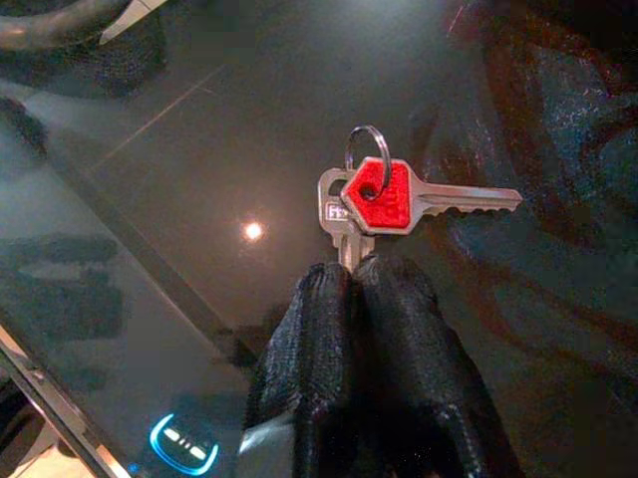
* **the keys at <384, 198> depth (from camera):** 0.115 meters
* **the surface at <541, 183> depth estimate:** 0.148 meters
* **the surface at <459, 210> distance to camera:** 0.130 meters
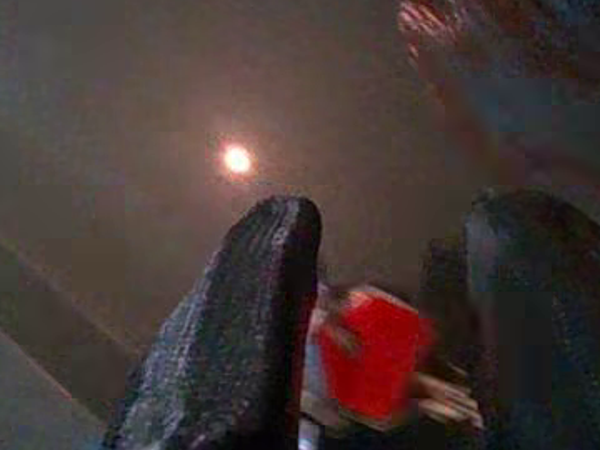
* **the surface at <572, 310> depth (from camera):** 0.069 meters
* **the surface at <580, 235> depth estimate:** 0.079 meters
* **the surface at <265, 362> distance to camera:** 0.067 meters
